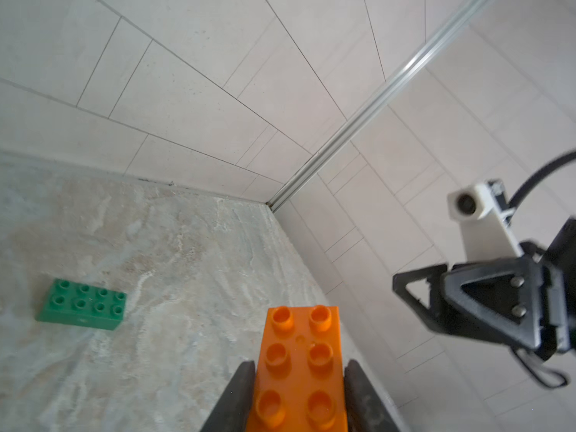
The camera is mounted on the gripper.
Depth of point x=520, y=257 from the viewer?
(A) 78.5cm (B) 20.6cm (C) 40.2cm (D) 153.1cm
B
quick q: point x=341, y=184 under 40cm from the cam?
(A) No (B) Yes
A
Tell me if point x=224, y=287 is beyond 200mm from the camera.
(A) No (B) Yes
B
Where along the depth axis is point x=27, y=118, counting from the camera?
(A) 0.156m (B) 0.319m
B
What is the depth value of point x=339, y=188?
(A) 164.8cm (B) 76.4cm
B
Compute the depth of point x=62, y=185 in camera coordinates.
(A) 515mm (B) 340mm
B
